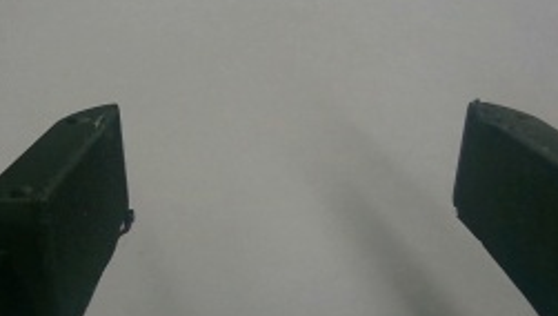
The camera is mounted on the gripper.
1. What's the camera depth reading for the spot at (34, 288)?
Approx. 71 millimetres.
2. Compute the depth of the spot at (383, 58) in camera coordinates.
Approx. 192 millimetres.
3. Which is closer: the spot at (32, 7), the spot at (32, 94)?
The spot at (32, 94).
4. Tell me: the spot at (430, 165) or the spot at (112, 23), which is nearer the camera?
The spot at (430, 165).
5. I want to know how far the spot at (514, 54) is from the camera.
Approx. 177 millimetres.
6. Tell me the distance between the spot at (514, 54) and the spot at (112, 23).
Approx. 193 millimetres.
